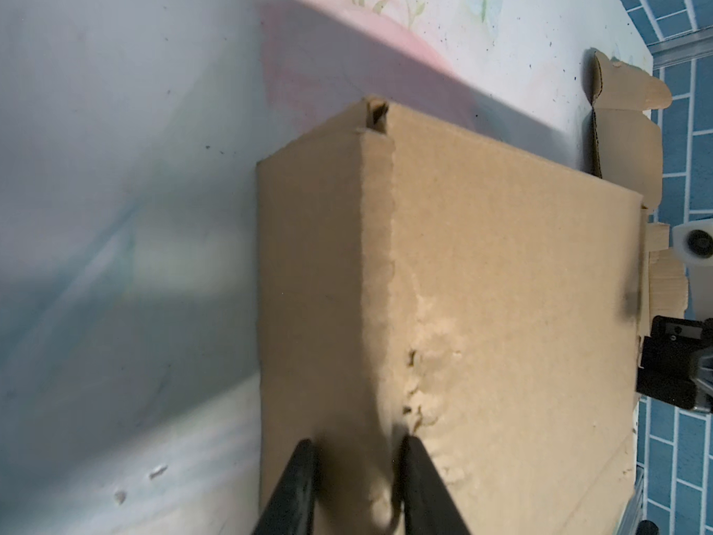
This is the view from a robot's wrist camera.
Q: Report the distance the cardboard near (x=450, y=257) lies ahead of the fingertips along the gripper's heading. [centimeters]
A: 3.3 cm
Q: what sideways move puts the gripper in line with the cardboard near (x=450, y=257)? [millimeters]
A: right by 30 mm
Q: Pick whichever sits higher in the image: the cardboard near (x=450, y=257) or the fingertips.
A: the cardboard near (x=450, y=257)
